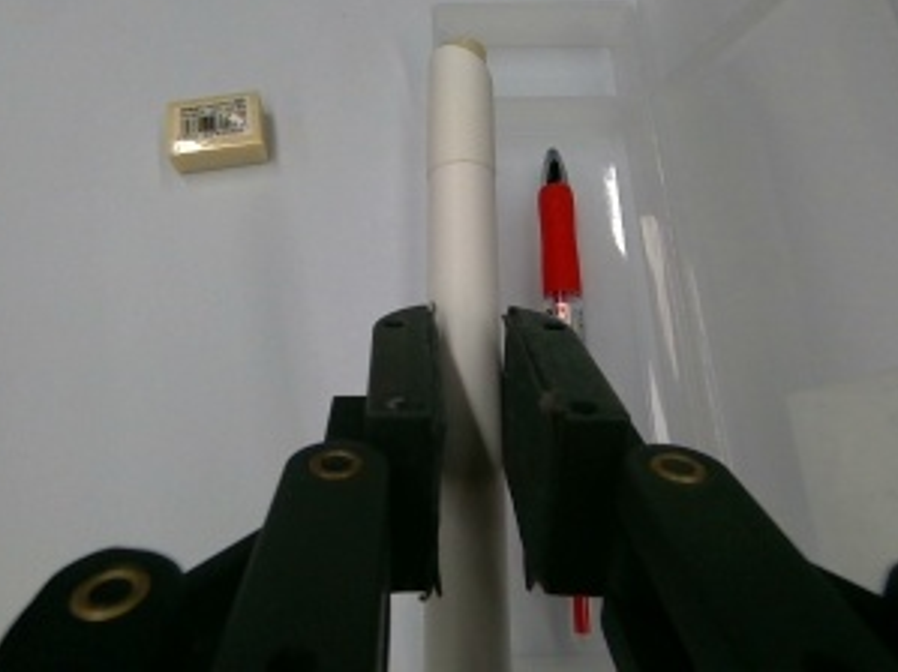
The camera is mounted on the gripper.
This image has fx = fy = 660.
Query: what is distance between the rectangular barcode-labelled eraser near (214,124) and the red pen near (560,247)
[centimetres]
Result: 12.3 cm.
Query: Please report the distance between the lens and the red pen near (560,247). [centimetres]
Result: 20.4 cm.
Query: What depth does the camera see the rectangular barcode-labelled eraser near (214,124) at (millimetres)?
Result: 223 mm.
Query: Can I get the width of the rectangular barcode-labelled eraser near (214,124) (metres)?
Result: 0.032 m.
